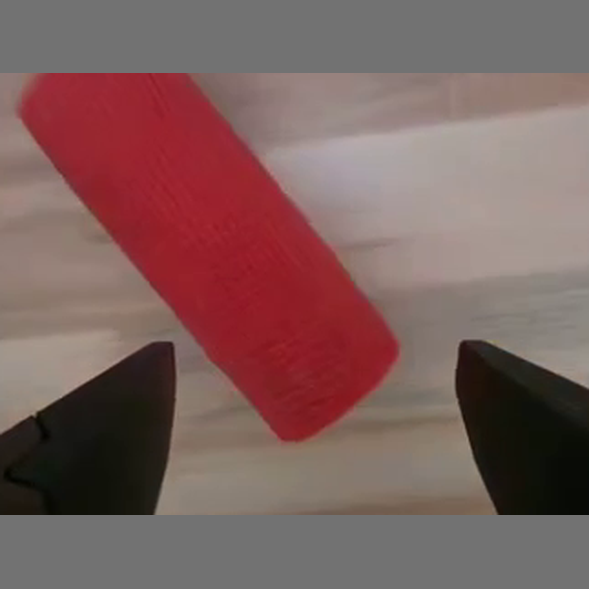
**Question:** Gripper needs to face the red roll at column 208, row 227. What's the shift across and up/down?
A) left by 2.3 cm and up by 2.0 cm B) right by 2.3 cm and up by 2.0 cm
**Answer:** A

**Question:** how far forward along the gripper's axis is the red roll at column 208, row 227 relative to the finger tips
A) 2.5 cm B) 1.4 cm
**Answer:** A

